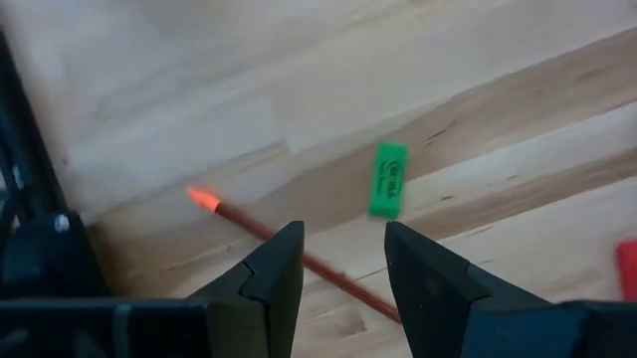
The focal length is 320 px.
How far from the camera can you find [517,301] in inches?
2.28

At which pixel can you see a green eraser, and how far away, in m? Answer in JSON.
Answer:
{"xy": [387, 179], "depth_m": 0.210}

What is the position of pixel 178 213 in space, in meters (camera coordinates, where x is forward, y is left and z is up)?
(0.228, 0.101, -0.022)

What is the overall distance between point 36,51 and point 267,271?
0.920 feet

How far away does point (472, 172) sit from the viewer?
20.9cm

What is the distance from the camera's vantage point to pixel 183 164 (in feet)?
0.743

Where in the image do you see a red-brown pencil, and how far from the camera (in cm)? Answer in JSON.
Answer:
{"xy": [323, 270], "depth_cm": 21.9}

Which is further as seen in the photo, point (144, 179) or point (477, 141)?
point (144, 179)

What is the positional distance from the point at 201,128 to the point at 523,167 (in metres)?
0.216

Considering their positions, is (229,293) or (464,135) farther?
(464,135)

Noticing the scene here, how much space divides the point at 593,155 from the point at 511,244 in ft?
0.247

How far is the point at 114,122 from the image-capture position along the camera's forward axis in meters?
0.230

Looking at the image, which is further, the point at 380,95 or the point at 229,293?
the point at 380,95

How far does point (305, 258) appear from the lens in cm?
22.0

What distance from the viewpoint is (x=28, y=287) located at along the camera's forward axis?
207mm

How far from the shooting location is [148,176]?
0.752ft

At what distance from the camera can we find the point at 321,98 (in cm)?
21.6

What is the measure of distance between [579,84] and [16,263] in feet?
1.249

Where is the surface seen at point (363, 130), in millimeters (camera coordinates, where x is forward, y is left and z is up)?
(214, -28, 34)
